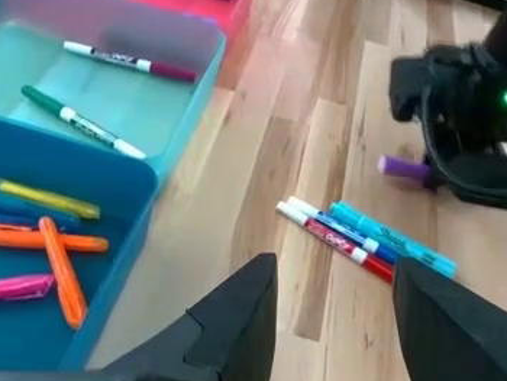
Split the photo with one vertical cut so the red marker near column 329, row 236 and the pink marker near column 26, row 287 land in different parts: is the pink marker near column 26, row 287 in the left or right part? left
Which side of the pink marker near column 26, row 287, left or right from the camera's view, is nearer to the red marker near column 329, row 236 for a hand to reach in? right
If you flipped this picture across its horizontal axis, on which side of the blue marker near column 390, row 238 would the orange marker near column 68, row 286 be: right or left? left
